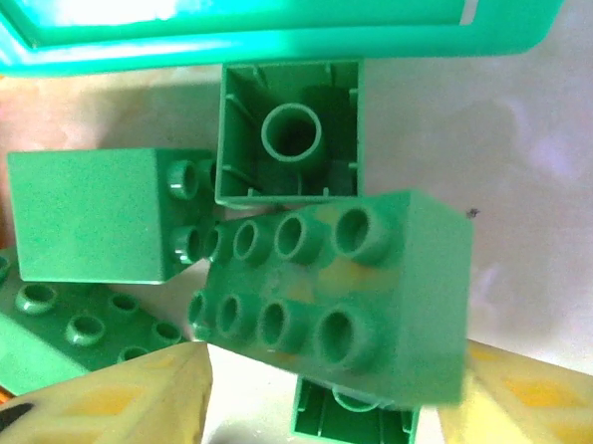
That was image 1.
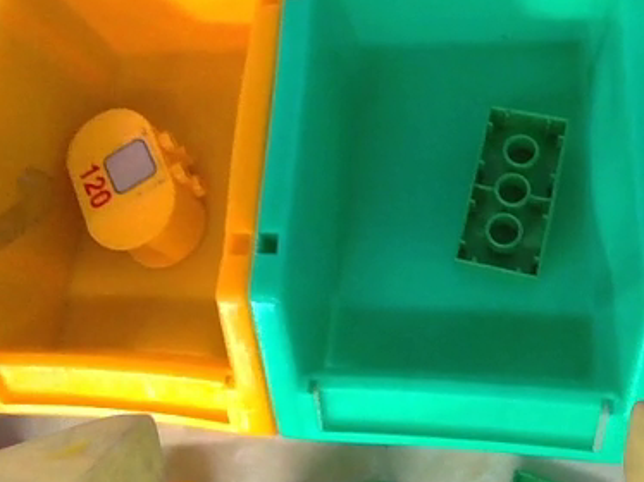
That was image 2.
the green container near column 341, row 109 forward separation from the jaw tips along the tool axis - 188 mm
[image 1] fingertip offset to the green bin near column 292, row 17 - left: 6 mm, up: 74 mm, forward: 19 mm
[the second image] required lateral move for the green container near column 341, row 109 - left
